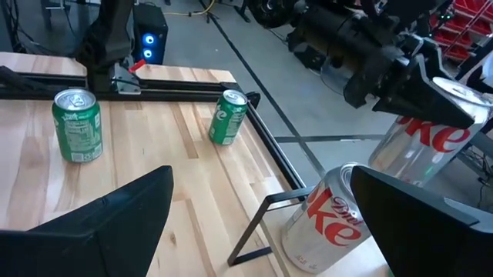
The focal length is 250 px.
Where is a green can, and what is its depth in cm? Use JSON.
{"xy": [75, 110], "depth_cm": 37.1}
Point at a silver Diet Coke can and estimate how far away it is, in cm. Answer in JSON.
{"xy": [324, 231], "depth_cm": 22.7}
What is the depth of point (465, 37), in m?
4.89
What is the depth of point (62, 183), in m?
0.41
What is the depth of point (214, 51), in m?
2.92
